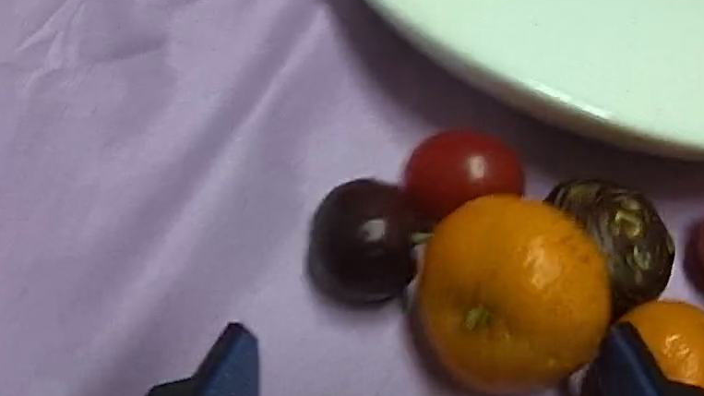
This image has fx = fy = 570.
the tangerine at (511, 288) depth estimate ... 11.0 centimetres
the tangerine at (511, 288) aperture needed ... 4.2 centimetres
